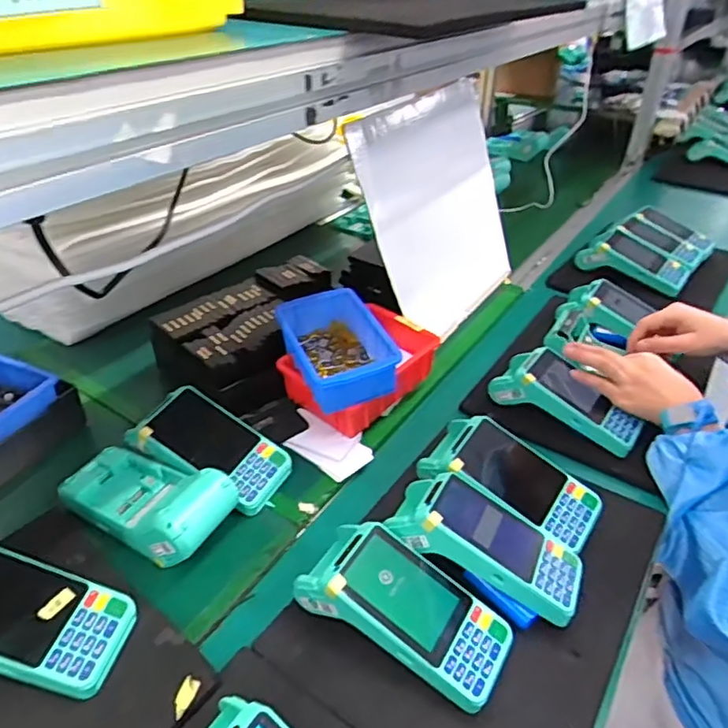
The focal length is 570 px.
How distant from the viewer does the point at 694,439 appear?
0.60 meters

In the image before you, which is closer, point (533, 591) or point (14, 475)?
point (533, 591)

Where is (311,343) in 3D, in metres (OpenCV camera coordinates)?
(-0.061, -0.024, 0.673)

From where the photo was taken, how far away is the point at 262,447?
23.49 inches

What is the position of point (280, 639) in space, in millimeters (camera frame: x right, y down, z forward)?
(-70, 229, 477)

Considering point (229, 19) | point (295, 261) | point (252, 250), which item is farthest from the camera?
point (252, 250)

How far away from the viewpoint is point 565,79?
74.90 inches

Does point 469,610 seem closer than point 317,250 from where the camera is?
Yes

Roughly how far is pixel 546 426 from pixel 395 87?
41.6 centimetres

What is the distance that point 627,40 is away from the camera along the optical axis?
119.1 cm

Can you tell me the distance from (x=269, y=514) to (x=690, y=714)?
20.73 inches

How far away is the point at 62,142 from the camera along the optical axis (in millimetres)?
290

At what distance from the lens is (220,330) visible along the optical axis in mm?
690

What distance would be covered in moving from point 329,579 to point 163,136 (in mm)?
342

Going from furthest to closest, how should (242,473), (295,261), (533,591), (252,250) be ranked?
(252,250) → (295,261) → (242,473) → (533,591)

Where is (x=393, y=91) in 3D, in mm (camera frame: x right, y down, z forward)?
(27, -247, 521)

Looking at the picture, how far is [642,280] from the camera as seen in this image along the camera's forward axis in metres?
1.01

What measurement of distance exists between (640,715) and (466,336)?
51.9cm

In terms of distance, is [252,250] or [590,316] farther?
[252,250]

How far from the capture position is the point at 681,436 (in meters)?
0.61

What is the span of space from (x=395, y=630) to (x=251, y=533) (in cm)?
18.4

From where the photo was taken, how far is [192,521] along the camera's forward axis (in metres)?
0.49

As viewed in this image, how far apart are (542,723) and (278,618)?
0.22 m
